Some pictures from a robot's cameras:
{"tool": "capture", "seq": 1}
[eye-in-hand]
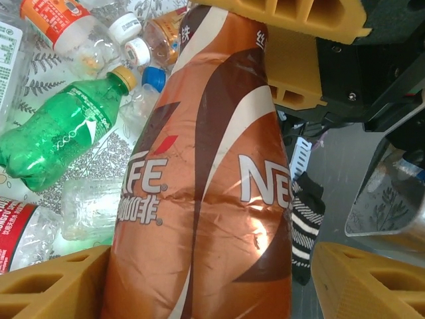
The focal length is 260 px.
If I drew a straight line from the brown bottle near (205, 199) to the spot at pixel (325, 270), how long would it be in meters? Around 0.049 m, point to point.
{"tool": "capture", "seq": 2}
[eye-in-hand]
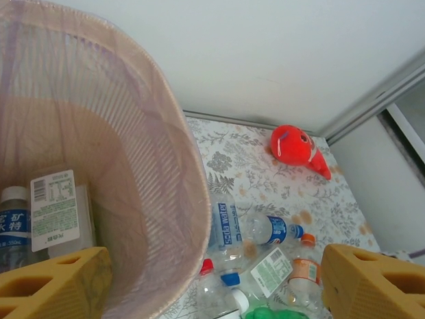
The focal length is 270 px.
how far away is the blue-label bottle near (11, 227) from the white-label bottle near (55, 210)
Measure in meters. Straight line: 0.055 m.
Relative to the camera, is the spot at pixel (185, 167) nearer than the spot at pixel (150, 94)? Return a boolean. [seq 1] True
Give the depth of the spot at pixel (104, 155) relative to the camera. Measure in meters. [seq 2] Roughly 0.333 m from the viewpoint.
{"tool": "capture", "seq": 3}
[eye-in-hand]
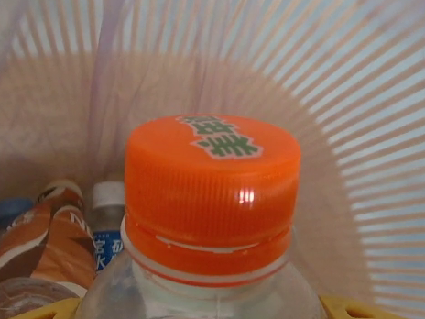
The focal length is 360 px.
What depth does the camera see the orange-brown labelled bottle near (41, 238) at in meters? The depth is 0.185 m.
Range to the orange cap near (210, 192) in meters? It's roughly 0.054 m from the lens.
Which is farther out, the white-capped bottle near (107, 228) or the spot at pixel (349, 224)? The farther one is the white-capped bottle near (107, 228).
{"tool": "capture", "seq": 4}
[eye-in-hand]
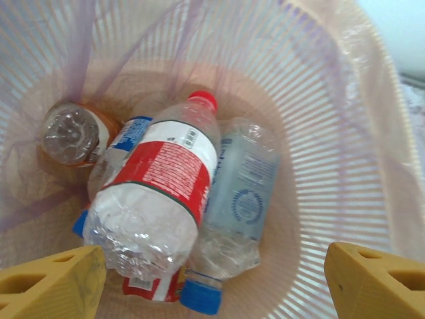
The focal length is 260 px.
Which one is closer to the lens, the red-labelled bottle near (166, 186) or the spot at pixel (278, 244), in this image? That's the red-labelled bottle near (166, 186).
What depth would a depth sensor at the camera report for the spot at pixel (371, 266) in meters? Its depth is about 0.071 m.
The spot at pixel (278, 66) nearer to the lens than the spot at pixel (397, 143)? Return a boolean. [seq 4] False
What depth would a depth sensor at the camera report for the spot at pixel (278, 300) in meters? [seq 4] Looks like 0.207 m.
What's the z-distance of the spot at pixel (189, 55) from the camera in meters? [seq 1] Around 0.087 m.
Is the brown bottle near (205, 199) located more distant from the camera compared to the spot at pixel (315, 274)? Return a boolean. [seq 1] False
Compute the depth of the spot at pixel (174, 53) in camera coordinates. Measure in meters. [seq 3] Somewhere near 0.163 m.
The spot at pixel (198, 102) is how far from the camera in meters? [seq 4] Its depth is about 0.231 m.
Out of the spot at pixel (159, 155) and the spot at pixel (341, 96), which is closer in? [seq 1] the spot at pixel (159, 155)
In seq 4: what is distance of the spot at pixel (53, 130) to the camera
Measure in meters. 0.231 m.
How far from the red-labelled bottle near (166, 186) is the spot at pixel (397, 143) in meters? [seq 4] It's about 0.136 m.
